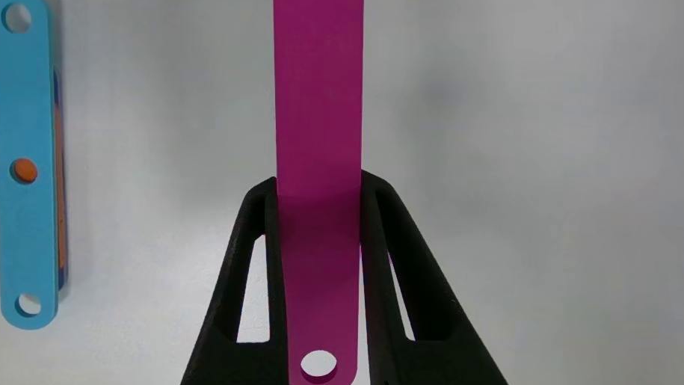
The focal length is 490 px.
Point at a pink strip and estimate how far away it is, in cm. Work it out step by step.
Pixel: (318, 50)
Endpoints: (277, 168), (360, 168)
Apparent size = 360 − 277 = 83 px
Actual size ≈ 2.0 cm
Distance = focal length × actual size / apparent size = 490 × 2.0 / 83 = 11.8 cm
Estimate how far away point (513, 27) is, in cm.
17.9
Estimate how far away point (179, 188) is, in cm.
18.5
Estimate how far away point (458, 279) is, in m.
0.200
